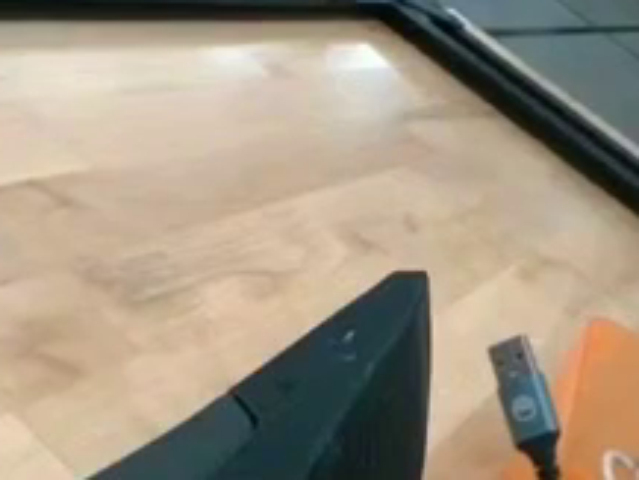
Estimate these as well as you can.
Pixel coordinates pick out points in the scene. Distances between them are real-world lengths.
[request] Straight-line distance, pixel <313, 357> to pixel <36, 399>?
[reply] 9.6 inches
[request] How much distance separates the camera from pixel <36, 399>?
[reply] 12.2 inches
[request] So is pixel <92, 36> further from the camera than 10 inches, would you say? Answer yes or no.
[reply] yes
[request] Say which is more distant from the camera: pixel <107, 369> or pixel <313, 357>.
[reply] pixel <107, 369>
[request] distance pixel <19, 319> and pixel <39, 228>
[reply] 2.1 inches
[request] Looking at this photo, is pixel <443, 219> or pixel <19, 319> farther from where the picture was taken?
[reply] pixel <443, 219>
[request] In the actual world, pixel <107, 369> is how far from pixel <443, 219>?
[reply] 10.1 inches
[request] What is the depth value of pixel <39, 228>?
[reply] 14.9 inches
